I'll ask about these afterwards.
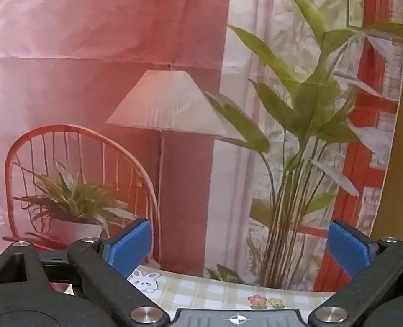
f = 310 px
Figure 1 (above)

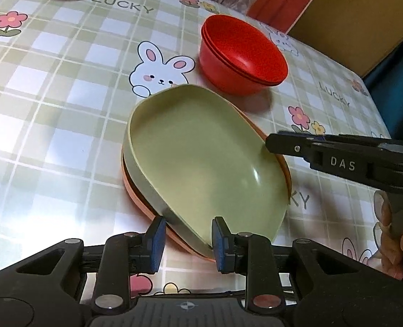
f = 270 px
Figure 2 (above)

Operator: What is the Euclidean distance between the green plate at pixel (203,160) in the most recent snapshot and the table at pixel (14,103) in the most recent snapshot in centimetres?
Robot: About 17.0 centimetres apart.
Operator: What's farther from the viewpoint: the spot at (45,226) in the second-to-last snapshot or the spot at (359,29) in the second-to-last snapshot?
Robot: the spot at (45,226) in the second-to-last snapshot
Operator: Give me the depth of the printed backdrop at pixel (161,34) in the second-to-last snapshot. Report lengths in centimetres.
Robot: It's 55.1 centimetres away.
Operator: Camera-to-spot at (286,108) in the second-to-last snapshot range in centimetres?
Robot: Roughly 58.0 centimetres.
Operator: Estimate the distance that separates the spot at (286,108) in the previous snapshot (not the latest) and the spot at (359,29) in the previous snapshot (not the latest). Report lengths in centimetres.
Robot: About 21.9 centimetres apart.
